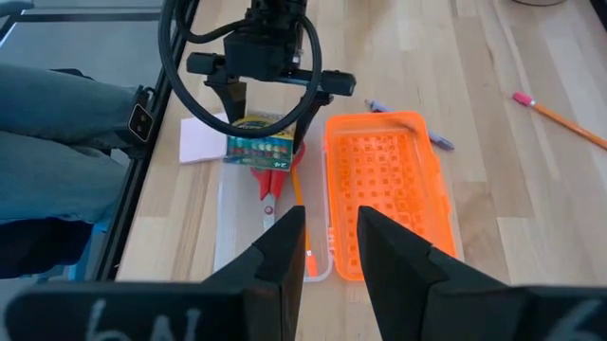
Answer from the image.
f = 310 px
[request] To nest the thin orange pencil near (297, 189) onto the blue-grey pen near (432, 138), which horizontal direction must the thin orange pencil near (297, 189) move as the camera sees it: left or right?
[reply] Right.
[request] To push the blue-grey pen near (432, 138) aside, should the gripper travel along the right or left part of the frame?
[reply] Right.
